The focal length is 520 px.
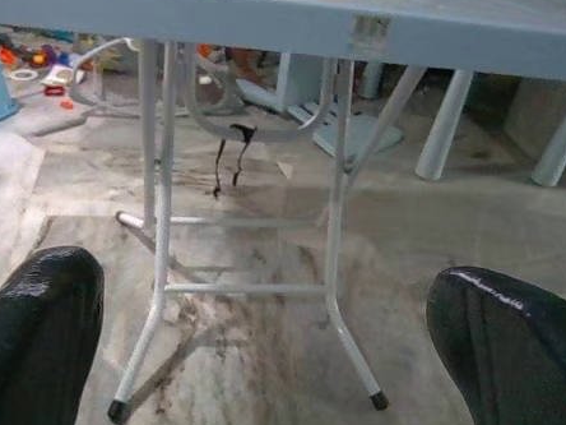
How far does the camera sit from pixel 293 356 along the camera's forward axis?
3.413 ft

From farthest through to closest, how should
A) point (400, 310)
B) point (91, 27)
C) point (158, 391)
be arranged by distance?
1. point (400, 310)
2. point (158, 391)
3. point (91, 27)

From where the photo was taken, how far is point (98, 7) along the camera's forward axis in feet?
1.293

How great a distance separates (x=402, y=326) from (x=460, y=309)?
111.7 centimetres

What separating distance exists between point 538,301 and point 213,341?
1011 mm

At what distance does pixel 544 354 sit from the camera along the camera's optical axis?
0.235 feet

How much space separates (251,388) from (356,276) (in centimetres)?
42.9

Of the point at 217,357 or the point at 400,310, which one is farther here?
the point at 400,310

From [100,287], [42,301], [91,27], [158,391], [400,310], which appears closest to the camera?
[42,301]

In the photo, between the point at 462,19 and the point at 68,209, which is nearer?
the point at 462,19

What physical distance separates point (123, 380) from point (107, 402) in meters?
0.053

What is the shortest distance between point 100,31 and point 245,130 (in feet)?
1.736

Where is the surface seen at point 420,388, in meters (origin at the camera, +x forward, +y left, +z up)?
(1.029, -0.268, -0.347)

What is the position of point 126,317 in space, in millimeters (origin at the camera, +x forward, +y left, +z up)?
(1062, 329, -220)

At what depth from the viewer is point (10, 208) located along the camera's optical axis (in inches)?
51.43

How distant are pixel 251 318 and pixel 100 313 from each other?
40.77 inches

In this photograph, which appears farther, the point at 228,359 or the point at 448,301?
the point at 228,359

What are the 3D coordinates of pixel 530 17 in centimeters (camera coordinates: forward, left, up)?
(50.8, -22.5, 17.8)

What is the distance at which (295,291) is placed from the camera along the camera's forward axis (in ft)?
3.579

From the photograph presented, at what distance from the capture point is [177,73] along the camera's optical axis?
814 millimetres

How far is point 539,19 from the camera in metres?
0.503

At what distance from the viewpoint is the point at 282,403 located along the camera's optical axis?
3.104ft

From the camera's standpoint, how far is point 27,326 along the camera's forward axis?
67 millimetres
